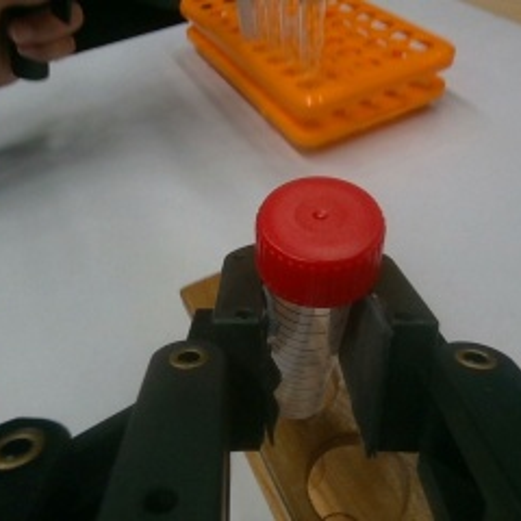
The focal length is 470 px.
**Question:** How wide is the red cap, for grasping purposes?
Options: 4 centimeters | 2 centimeters
**Answer:** 2 centimeters

